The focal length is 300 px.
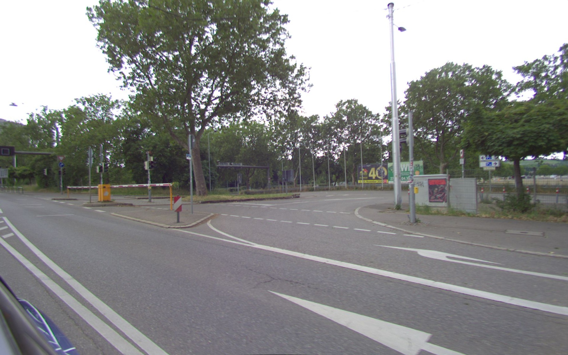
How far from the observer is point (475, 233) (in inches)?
290

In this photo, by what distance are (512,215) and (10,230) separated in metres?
15.8

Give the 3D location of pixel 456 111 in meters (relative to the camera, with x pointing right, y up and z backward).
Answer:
(18.01, 6.50, -30.15)

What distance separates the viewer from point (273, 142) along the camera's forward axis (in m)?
55.4

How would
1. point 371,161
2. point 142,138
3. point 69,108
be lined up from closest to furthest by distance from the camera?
point 142,138
point 371,161
point 69,108

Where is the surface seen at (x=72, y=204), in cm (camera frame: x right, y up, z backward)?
(-1451, -194, -2072)

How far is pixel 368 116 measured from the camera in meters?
42.8

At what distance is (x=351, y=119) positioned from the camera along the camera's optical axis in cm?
4451

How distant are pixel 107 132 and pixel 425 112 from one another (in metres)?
39.8

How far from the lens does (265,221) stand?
34.1ft

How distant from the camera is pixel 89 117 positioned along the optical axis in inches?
1610

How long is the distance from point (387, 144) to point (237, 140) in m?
29.0

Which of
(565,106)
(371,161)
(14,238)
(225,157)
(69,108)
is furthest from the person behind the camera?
(225,157)

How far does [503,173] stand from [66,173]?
1842 inches

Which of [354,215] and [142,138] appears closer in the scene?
[354,215]

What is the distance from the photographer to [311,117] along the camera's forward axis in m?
50.2

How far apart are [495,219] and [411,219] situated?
2369 mm

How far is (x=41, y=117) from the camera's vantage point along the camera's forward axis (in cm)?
5064

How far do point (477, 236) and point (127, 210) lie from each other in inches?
605

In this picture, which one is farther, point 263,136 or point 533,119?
point 263,136

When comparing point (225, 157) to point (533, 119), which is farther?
point (225, 157)

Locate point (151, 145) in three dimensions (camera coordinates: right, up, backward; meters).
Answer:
(-15.33, 3.58, -35.46)

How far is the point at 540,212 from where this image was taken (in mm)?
9128
